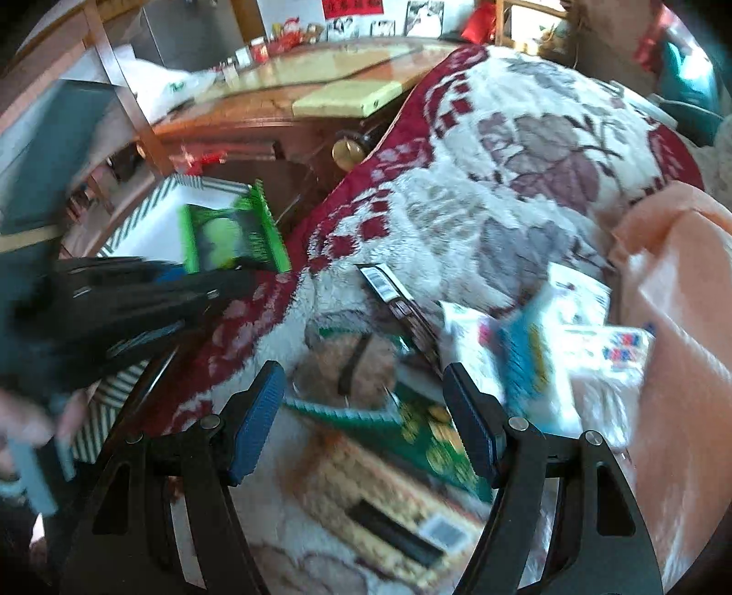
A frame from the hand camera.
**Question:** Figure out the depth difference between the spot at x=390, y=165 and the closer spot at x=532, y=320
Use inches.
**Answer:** 7.1 inches

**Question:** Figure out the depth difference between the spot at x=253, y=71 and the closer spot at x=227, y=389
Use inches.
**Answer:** 26.1 inches

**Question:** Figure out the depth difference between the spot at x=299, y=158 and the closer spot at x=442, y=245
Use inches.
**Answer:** 14.7 inches

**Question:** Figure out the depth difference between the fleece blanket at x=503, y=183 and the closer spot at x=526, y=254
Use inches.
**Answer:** 2.8 inches

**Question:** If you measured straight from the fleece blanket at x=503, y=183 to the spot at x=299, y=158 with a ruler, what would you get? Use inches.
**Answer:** 19.2 inches

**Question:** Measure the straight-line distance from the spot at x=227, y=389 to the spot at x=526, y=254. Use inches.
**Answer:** 10.9 inches

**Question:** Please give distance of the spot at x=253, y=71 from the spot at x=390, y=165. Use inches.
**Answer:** 43.7 inches

